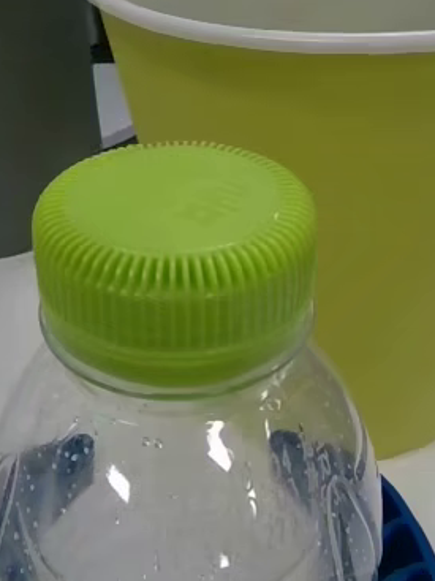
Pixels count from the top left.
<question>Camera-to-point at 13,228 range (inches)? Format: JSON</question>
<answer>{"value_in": 17.5}</answer>
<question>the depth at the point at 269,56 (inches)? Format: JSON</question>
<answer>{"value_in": 6.1}</answer>
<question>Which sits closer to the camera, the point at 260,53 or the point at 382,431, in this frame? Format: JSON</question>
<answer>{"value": "point at 260,53"}</answer>
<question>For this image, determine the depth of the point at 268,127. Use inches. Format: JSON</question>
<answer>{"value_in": 6.9}</answer>
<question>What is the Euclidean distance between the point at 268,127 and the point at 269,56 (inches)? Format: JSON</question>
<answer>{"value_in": 0.9}</answer>
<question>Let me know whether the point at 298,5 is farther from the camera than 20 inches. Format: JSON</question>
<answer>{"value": false}</answer>
